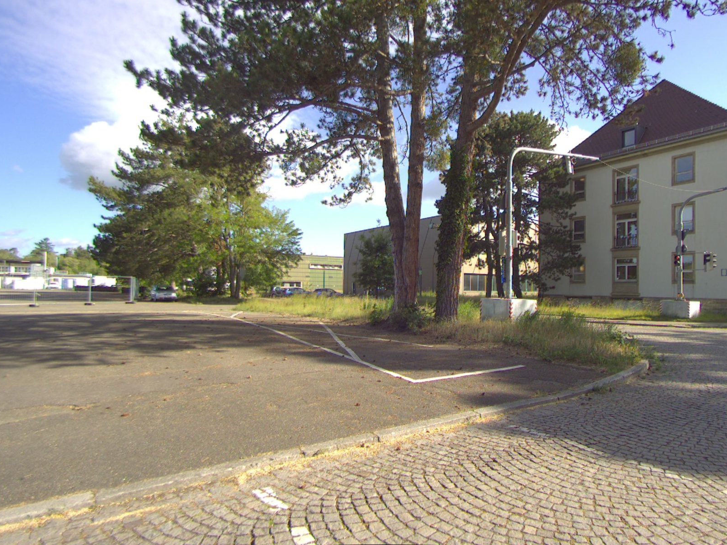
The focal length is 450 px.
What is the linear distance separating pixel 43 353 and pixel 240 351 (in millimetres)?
3282

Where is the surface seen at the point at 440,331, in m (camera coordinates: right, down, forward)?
(2.02, 1.48, 11.52)

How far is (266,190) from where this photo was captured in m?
46.5

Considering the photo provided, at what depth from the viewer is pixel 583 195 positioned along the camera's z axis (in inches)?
1500

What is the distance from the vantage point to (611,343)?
377 inches

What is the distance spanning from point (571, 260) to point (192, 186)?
3168 cm

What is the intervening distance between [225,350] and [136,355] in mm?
1496

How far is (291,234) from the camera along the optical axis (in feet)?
137

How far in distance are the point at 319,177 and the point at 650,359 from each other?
552 inches

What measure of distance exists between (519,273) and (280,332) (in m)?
27.5

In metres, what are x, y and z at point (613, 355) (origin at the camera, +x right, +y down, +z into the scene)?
(4.79, 1.53, 8.33)

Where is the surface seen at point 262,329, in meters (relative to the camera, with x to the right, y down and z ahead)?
(-2.63, 1.44, 11.92)

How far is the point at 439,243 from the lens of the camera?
45.2 feet

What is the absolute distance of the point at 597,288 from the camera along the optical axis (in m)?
36.9

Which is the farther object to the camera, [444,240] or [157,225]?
[157,225]

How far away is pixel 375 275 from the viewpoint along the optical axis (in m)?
42.4

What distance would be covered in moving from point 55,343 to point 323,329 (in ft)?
19.3

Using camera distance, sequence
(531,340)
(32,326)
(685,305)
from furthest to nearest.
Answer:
(685,305), (32,326), (531,340)

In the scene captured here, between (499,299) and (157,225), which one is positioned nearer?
(499,299)

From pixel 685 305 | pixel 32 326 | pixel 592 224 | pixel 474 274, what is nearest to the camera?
pixel 32 326

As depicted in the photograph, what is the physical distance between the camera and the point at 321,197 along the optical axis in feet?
63.7

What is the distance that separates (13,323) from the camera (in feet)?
39.1
